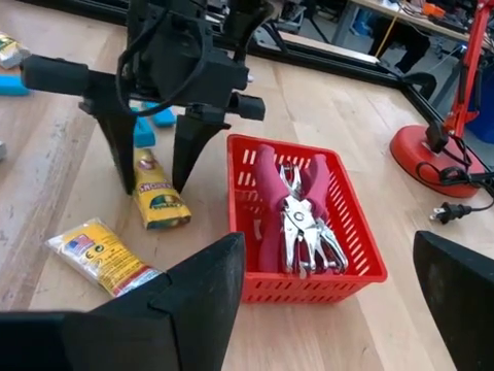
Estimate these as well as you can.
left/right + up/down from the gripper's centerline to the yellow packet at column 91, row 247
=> 14.9 centimetres left and 6.1 centimetres down in the gripper frame.
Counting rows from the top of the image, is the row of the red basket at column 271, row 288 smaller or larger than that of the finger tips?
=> The row number is larger for the red basket at column 271, row 288.
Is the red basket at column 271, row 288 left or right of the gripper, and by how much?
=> 2.8 centimetres left to line up with the red basket.
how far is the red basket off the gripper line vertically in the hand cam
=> You need 8.9 centimetres down.
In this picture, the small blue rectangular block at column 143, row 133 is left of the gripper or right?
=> Left, that's it.
